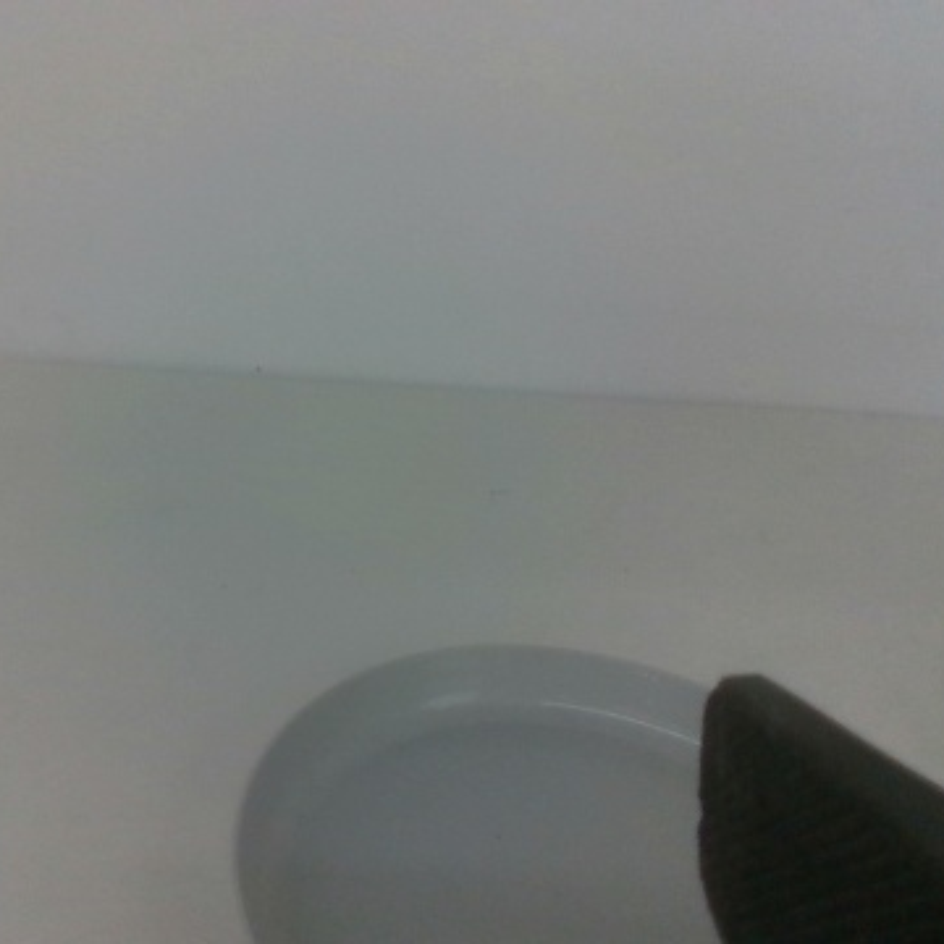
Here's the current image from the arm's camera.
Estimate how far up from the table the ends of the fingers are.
6.4 inches
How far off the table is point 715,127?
5.8 inches
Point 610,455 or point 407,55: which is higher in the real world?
point 407,55
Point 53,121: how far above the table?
5.1 inches
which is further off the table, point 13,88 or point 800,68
point 800,68
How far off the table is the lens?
9.6 inches
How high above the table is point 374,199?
4.0 inches
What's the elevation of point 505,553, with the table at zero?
0.0 inches
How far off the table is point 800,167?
5.2 inches
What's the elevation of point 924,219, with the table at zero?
4.3 inches
